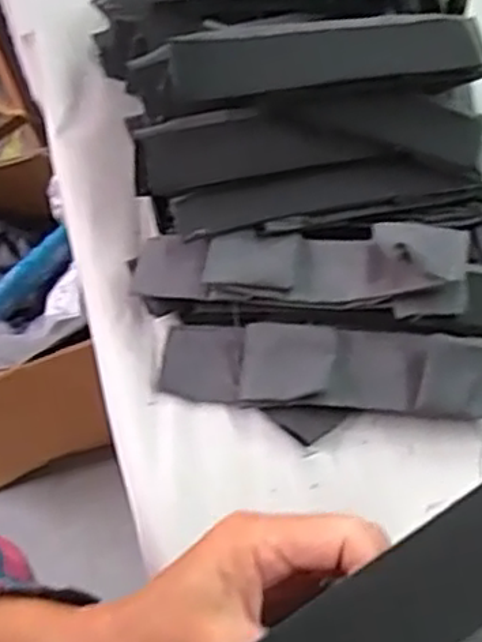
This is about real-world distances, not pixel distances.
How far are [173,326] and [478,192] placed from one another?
206 mm

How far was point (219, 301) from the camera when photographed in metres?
0.48

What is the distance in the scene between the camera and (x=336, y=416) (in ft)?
1.54

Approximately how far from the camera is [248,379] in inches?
18.44

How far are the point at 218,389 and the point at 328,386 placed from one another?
6.6 centimetres

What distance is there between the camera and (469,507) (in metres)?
0.30

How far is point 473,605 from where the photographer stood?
0.29 metres

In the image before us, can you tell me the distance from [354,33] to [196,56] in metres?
0.10

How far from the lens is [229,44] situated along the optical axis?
47.3cm

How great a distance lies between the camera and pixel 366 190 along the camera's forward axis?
49.0cm

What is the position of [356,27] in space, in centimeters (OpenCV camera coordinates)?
(6.9, -17.6, 47.8)

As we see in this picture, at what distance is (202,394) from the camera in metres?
0.48

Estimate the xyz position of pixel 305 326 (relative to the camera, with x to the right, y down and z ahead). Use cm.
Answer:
(3.8, 0.3, 47.3)

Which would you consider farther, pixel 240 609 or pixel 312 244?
pixel 312 244

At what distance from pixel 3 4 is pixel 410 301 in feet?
2.08

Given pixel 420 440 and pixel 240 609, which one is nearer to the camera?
pixel 240 609

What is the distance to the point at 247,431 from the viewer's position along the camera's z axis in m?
0.47

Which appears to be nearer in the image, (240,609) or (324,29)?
(240,609)

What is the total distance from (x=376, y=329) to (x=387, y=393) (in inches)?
1.58

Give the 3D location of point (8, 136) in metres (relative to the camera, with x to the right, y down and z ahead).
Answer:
(-0.442, -0.352, 1.560)

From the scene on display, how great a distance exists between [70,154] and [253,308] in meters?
0.23
